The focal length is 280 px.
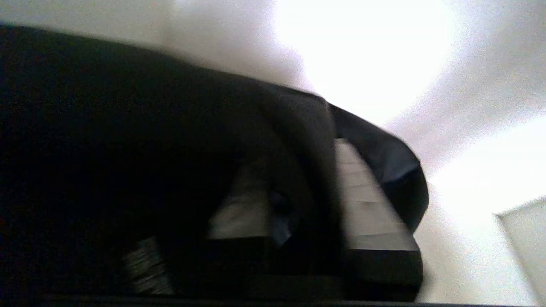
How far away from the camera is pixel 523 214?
0.55 m

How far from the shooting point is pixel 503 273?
0.48 m

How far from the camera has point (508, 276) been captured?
478mm

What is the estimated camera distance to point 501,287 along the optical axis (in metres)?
0.46

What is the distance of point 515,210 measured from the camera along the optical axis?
22.01 inches

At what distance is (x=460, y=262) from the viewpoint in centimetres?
44.6

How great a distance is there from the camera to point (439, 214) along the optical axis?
48.5cm

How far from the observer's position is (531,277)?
0.51 m
